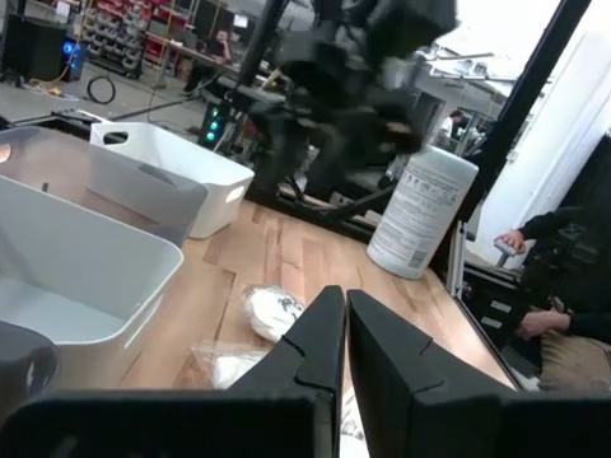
Prompt: From the camera, how far is the spot at pixel (x=497, y=398), in millimetres? Number only.
Response: 38

Prompt: How far away does the spot at pixel (x=234, y=274) sit from the point where this was shot, in millimetres? Number only.
Response: 528

Prompt: how far away is the spot at pixel (x=225, y=332) from the camera in this shot
Measure in millimetres. Number only.
Response: 415

Prompt: What's the z-distance of the spot at pixel (x=28, y=57) from the camera, in millimetres? Number only.
Response: 3370

Prompt: How far is the spot at pixel (x=91, y=248) from me, looking through this camera, in millimetres? Number only.
Response: 359

Prompt: Roughly how far is the spot at pixel (x=234, y=274) from the spot at pixel (x=21, y=375) in the actual scene, in millimetres? Number only.
Response: 341

Prompt: How far does the camera sit from the spot at pixel (x=559, y=135), in millimetres? Number only.
Response: 3841

